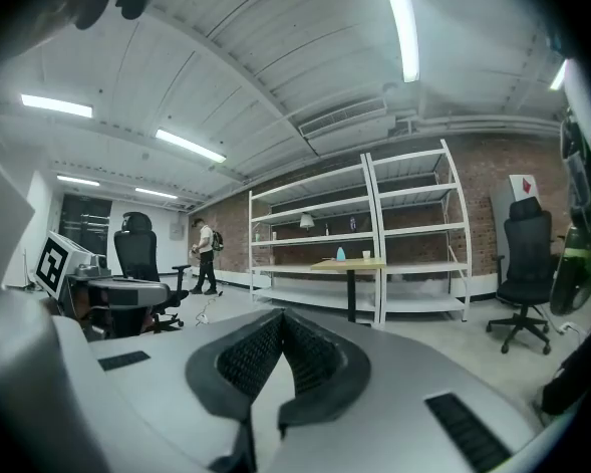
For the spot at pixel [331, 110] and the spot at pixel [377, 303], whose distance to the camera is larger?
The spot at pixel [331, 110]
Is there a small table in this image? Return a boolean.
True
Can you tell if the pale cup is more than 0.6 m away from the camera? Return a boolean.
True
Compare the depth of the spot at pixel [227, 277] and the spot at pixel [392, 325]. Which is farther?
The spot at pixel [227, 277]
